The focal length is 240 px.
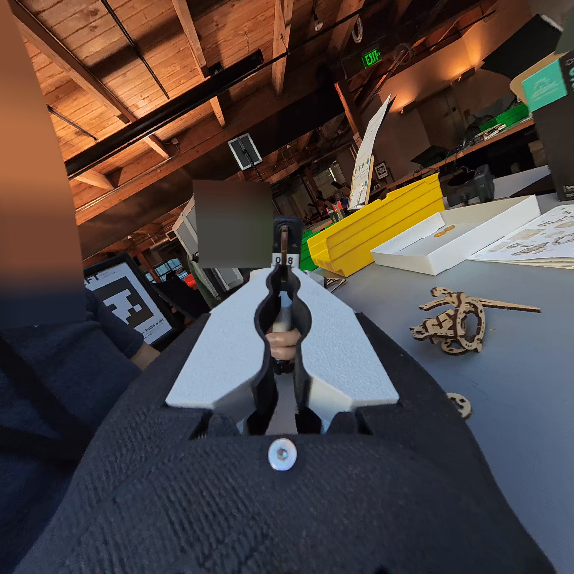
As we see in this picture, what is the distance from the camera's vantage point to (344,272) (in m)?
0.54

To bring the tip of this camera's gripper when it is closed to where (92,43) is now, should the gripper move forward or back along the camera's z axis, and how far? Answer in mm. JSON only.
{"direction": "forward", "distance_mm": 2294}

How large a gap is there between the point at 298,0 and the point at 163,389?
498.4 cm

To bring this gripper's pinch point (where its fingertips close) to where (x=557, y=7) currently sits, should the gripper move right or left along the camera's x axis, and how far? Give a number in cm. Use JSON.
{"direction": "right", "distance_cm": 340.7}

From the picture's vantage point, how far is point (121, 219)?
15.907 ft

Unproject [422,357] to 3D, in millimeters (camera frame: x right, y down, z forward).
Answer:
(123, 64, 218)

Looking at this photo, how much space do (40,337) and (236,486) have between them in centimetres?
29.4

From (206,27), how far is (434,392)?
14.425 ft

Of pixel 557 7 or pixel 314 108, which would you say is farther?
pixel 314 108

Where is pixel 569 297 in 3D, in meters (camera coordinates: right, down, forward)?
(0.227, 0.009, 0.194)

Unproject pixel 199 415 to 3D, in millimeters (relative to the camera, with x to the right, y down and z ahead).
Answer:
(-22, 33, 62)

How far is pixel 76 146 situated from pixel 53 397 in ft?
16.27

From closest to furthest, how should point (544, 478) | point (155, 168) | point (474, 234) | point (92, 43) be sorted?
point (544, 478)
point (474, 234)
point (92, 43)
point (155, 168)

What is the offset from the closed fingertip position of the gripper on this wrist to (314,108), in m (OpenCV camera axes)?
(0.541, -3.552, 4.646)

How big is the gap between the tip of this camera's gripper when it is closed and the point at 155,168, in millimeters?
5634

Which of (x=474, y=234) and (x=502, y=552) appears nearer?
(x=502, y=552)

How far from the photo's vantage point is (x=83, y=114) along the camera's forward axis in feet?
10.35

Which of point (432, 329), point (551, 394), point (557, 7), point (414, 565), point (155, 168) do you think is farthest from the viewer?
point (155, 168)

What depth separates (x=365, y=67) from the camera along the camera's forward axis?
176.63 inches

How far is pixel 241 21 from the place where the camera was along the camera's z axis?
3.11 m

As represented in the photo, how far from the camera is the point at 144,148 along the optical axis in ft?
14.72

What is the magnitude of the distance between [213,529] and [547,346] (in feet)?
0.76

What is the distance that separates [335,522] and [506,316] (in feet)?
0.82

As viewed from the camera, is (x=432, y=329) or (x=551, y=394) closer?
(x=551, y=394)

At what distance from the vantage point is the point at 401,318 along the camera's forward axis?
287mm

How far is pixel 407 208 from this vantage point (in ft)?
1.71

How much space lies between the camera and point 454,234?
1.434 ft
